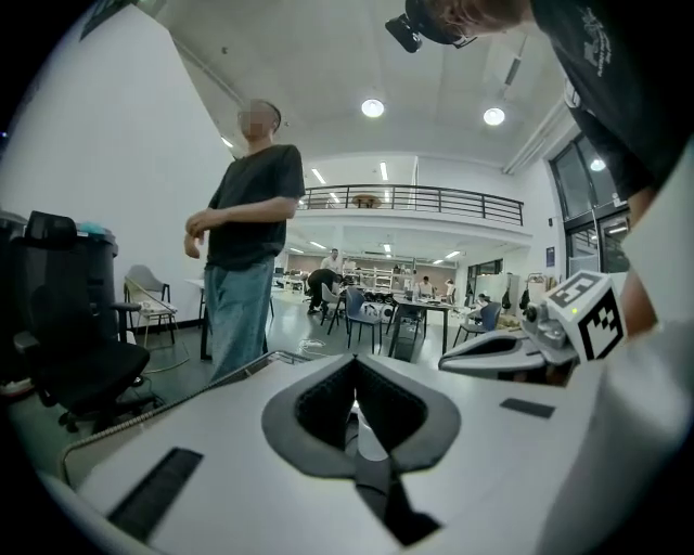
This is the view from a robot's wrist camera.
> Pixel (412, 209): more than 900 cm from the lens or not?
no
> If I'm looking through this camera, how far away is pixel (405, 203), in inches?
162 in
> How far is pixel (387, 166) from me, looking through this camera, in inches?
212 in
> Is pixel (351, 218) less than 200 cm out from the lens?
no
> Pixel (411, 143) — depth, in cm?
373 cm
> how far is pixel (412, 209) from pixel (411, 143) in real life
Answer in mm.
2099 mm
